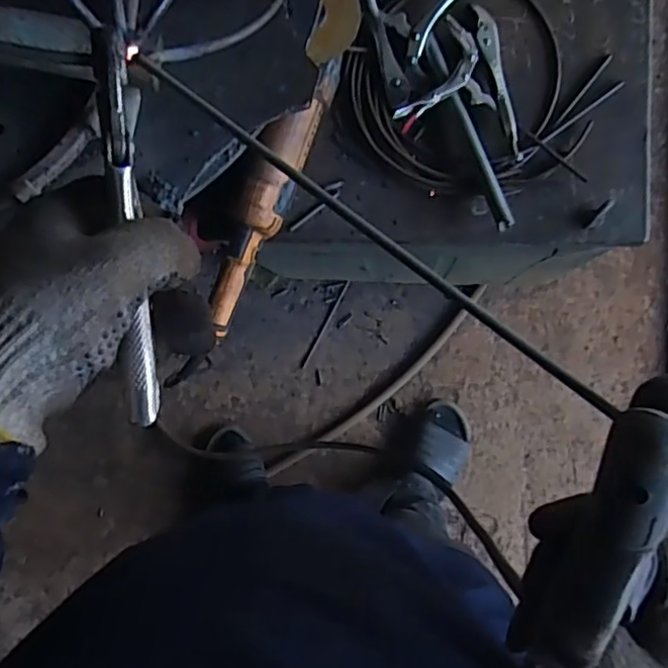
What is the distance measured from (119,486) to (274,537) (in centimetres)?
99.5

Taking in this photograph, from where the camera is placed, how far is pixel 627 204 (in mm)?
684

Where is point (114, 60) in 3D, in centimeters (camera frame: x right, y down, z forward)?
(-9.3, -11.7, 27.5)

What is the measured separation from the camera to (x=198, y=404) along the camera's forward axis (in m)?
1.248

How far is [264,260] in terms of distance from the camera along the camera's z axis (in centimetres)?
125.7

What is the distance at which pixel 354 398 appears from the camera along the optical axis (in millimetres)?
1227

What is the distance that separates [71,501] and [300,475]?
1.480ft

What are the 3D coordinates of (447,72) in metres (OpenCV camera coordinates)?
(0.125, -0.288, 0.711)

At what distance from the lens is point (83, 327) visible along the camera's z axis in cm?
25.3

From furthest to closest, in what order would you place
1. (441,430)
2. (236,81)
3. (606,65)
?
1. (441,430)
2. (606,65)
3. (236,81)

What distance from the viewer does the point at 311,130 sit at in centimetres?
69.3

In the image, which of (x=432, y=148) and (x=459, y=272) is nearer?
(x=432, y=148)

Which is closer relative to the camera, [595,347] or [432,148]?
[432,148]

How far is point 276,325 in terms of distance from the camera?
125.4cm

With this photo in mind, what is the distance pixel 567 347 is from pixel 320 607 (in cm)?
105.6

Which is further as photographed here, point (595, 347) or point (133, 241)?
point (595, 347)

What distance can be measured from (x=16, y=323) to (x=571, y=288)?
1.130 metres

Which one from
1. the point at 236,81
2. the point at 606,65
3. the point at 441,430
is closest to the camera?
the point at 236,81

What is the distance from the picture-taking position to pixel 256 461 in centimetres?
121.9

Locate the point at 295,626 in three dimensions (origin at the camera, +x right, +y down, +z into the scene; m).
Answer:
(-0.015, 0.113, 0.248)

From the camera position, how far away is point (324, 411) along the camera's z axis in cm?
123.0

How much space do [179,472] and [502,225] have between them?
75.9 centimetres

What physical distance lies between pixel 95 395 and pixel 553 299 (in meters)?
0.915
